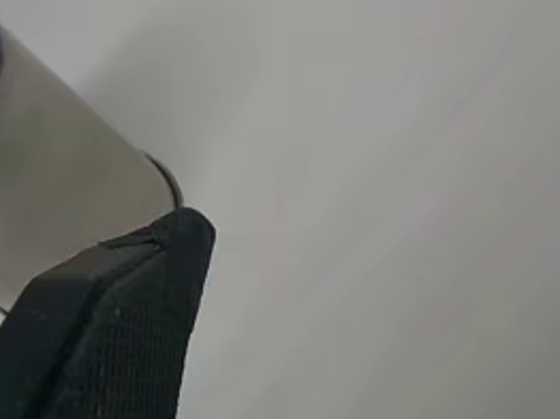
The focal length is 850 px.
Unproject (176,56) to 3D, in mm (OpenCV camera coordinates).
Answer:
(-32, -49, 277)

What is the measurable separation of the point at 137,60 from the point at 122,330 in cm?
21.4

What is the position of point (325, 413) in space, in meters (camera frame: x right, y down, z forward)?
(0.012, 0.050, 0.210)

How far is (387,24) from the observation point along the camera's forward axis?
0.259m

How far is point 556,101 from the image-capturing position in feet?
0.753

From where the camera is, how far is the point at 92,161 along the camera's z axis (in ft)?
0.712

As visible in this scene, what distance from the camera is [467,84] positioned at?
241mm

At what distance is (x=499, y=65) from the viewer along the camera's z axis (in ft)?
0.790

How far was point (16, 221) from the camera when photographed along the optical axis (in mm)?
206

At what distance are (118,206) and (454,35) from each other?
10.9cm

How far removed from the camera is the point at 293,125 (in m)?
0.253

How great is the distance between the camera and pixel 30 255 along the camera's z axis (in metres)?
0.217

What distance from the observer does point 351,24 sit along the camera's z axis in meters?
0.263

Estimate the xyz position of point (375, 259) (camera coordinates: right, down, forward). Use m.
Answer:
(0.026, 0.013, 0.226)
